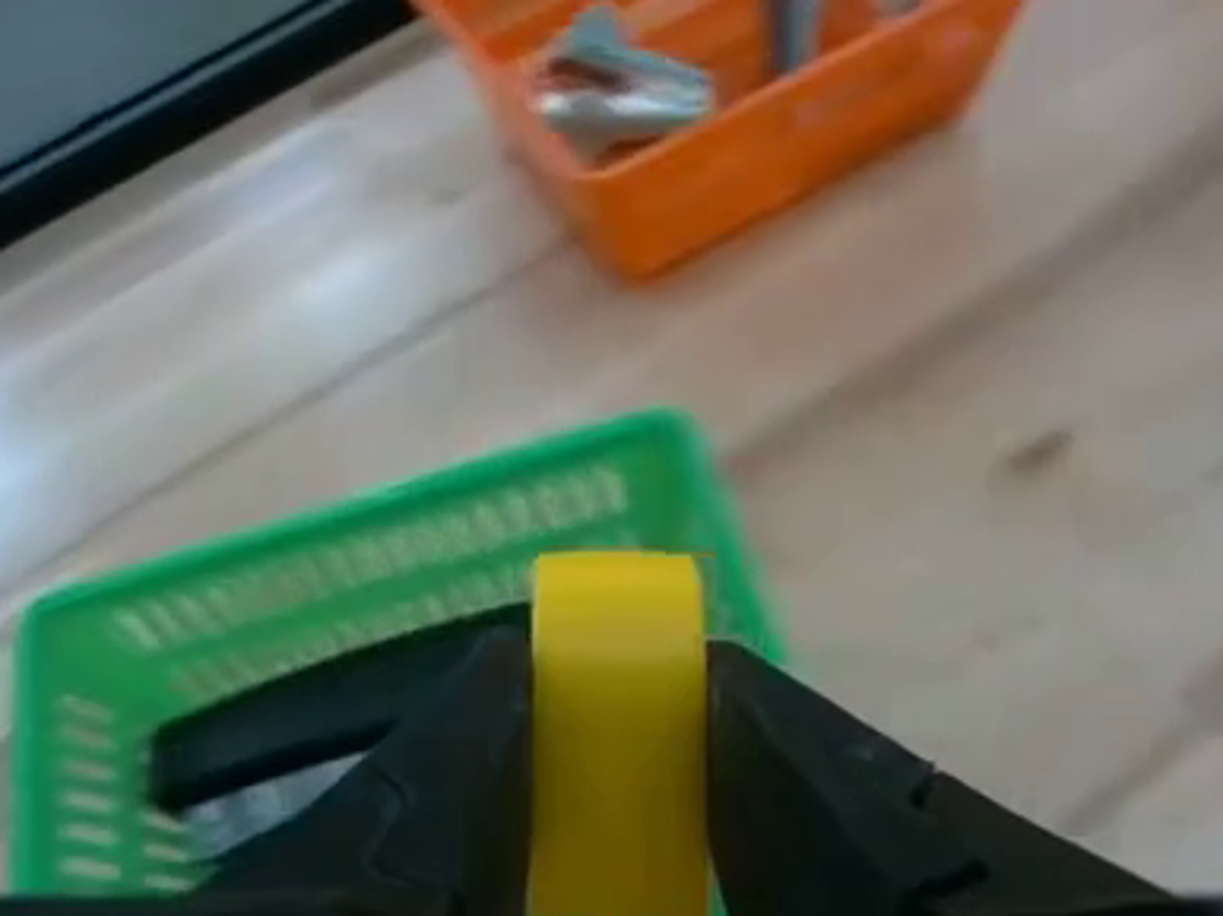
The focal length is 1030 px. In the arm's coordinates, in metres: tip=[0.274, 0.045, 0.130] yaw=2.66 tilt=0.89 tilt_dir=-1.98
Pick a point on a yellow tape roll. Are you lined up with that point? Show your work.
Yellow tape roll: at (616, 714)
Going straight down, the gripper lands at: (617, 683)
Offset right in the image ~ -0.001 m
Offset up in the image ~ -0.007 m
Image right, in the arm's axes = (cos(yaw), sin(yaw)) = (cos(2.66), sin(2.66)) = (-0.886, 0.463)
Image up, in the arm's axes = (-sin(yaw), cos(yaw)) = (-0.463, -0.886)
Move = offset right * image right + offset up * image up = -0.001 * (-0.886, 0.463) + (-0.007) * (-0.463, -0.886) = (0.004, 0.006) m
Goal = tip + move = (0.274, 0.045) + (0.004, 0.006) = (0.278, 0.051) m
Distance to move = sqrt(0.004**2 + 0.006**2) = 0.007 m
Lined up (within 0.02 m)? 0.007 < 0.02, so yes
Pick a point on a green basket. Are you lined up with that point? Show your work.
Green basket: at (419, 610)
Going straight down, the gripper lands at: (617, 683)
Offset right in the image ~ -0.044 m
Offset up in the image ~ 0.061 m
Image right, in the arm's axes = (cos(yaw), sin(yaw)) = (cos(2.66), sin(2.66)) = (-0.886, 0.463)
Image up, in the arm's axes = (-sin(yaw), cos(yaw)) = (-0.463, -0.886)
Move = offset right * image right + offset up * image up = -0.044 * (-0.886, 0.463) + 0.061 * (-0.463, -0.886) = (0.011, -0.074) m
Goal = tip + move = (0.274, 0.045) + (0.011, -0.074) = (0.285, -0.029) m
Distance to move = sqrt(0.011**2 + (-0.074)**2) = 0.075 m
Lined up (within 0.02 m)? 0.075 >= 0.02, so no
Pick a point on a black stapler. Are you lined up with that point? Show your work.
Black stapler: at (255, 755)
Going straight down, the gripper lands at: (617, 683)
Offset right in the image ~ -0.077 m
Offset up in the image ~ 0.026 m, after correcting for the viewing angle (in raw pixels, the point is below the landing spot)
Image right, in the arm's axes = (cos(yaw), sin(yaw)) = (cos(2.66), sin(2.66)) = (-0.886, 0.463)
Image up, in the arm's axes = (-sin(yaw), cos(yaw)) = (-0.463, -0.886)
Move = offset right * image right + offset up * image up = -0.077 * (-0.886, 0.463) + 0.026 * (-0.463, -0.886) = (0.056, -0.059) m
Goal = tip + move = (0.274, 0.045) + (0.056, -0.059) = (0.330, -0.014) m
Distance to move = sqrt(0.056**2 + (-0.059)**2) = 0.081 m
Lined up (within 0.02 m)? 0.081 >= 0.02, so no
